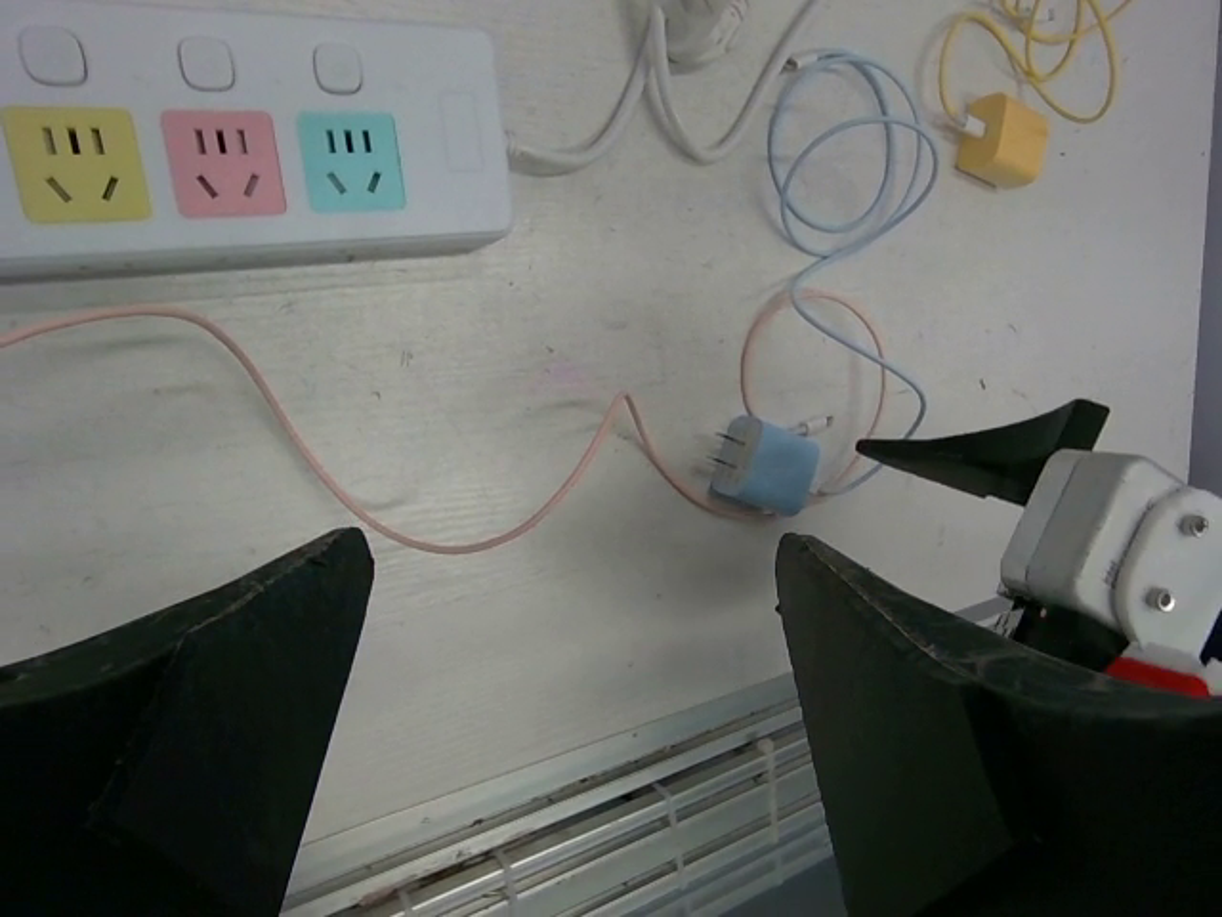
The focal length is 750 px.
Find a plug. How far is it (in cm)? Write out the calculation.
Location: (766, 463)
Opposite edges: (721, 452), (812, 482)
Size in pixels = sqrt((812 - 721)^2 + (482 - 452)^2) = 96 px
Real size: about 5.0 cm
Depth = focal length * real size / size in pixels = 750 * 5.0 / 96 = 39.1 cm
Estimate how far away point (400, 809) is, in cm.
34.1
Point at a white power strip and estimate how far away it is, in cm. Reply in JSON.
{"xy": [180, 138], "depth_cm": 24.2}
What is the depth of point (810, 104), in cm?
39.5
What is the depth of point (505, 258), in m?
0.329
